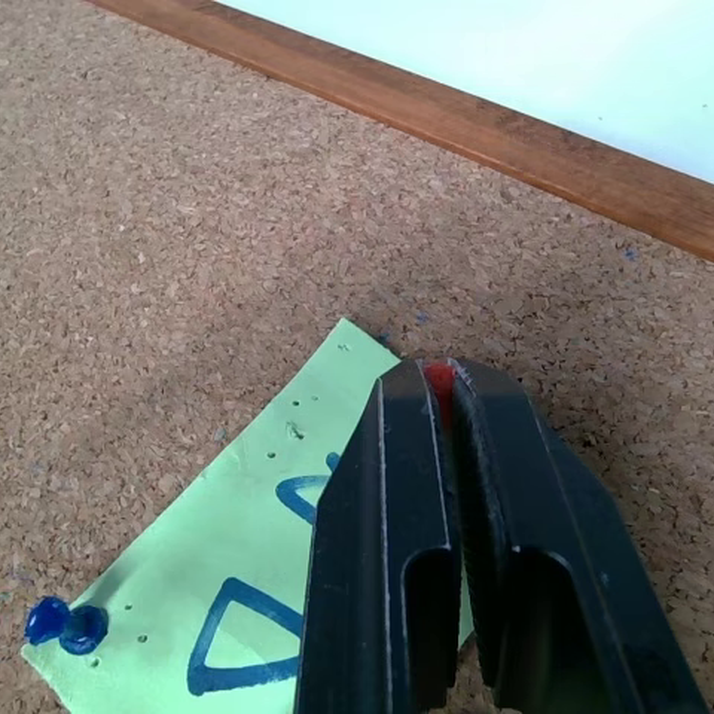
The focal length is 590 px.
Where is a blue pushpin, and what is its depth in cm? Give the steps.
Position in the image: (78, 628)
Edges: (28, 617), (105, 635)
Size in pixels = sqrt((105 - 28)^2 + (635 - 617)^2) = 79 px
Physical size ≈ 1.2 cm
Depth = focal length * physical size / size in pixels = 590 * 1.2 / 79 = 9.0 cm
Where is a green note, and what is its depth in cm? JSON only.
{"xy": [226, 549], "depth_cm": 9.8}
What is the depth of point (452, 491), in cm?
6.7
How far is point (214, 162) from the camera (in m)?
0.15
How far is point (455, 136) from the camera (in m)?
0.14
